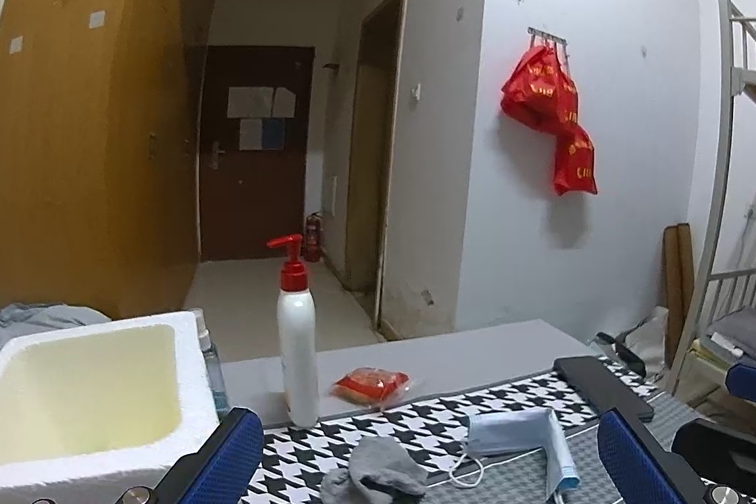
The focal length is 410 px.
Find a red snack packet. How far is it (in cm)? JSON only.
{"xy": [371, 383], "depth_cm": 45.7}
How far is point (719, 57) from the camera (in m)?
1.65
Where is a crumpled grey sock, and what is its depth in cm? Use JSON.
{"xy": [372, 478], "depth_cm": 29.7}
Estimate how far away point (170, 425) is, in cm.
26.7
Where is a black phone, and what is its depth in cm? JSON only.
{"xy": [601, 387], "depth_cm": 49.9}
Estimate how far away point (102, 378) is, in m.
0.23
